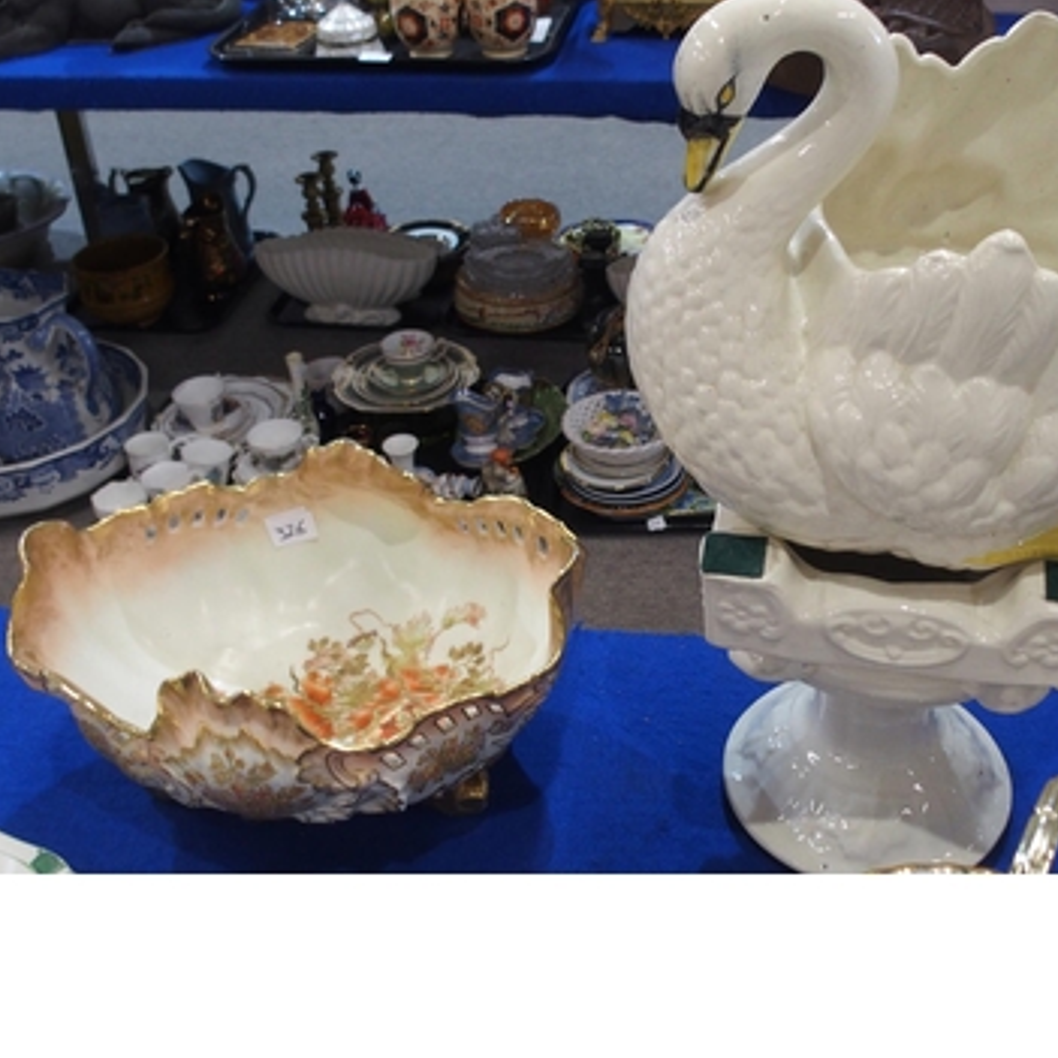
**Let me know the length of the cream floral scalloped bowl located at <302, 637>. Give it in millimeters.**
I'd say 284 mm.

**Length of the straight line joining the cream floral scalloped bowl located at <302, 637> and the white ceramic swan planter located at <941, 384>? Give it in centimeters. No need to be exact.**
Close to 40 cm.

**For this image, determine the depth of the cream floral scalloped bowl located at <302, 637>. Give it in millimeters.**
Looks like 976 mm.

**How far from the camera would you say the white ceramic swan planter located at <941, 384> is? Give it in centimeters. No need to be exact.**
I'd estimate 73 cm.

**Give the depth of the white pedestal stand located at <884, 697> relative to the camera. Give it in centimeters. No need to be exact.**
Roughly 83 cm.

